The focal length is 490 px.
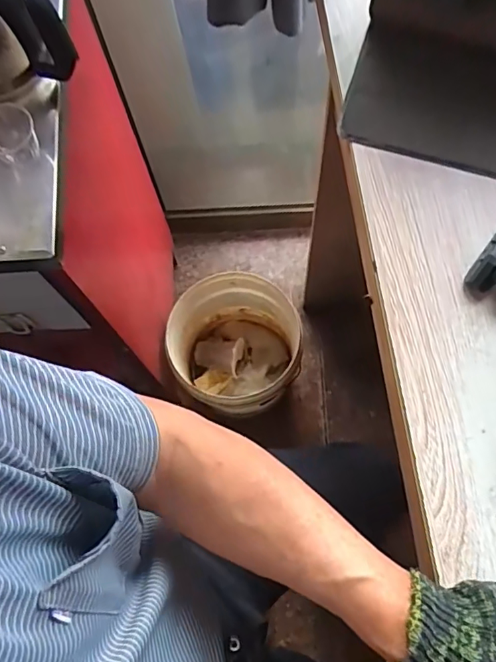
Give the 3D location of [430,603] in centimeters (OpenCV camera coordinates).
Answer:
(12.2, 18.3, 29.0)

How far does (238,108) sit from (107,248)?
1.458ft

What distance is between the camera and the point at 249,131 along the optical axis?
4.170 feet

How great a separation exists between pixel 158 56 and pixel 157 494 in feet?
3.292

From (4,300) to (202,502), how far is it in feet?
1.237

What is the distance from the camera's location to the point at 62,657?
0.758 ft

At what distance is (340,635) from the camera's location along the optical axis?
0.923 m

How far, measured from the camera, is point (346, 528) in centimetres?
32.6

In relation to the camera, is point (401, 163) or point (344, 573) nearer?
point (344, 573)

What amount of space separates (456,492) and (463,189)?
0.866ft

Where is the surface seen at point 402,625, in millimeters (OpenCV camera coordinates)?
(99, 190, 278)

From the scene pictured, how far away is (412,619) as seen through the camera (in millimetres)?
278

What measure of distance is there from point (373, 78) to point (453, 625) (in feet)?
1.575

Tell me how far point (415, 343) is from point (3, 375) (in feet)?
0.988

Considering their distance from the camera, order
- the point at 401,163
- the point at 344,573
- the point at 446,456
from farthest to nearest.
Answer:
1. the point at 401,163
2. the point at 446,456
3. the point at 344,573

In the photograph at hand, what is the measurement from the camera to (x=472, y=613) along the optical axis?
28.2 centimetres

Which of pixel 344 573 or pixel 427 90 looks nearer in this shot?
pixel 344 573

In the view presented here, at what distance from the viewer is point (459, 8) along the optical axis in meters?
0.488

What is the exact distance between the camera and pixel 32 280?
0.554m

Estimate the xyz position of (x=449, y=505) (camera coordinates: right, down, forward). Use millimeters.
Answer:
(157, 139, 353)

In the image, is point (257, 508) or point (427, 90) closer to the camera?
point (257, 508)

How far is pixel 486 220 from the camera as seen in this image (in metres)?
0.436

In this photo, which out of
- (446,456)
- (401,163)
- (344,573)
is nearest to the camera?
(344,573)
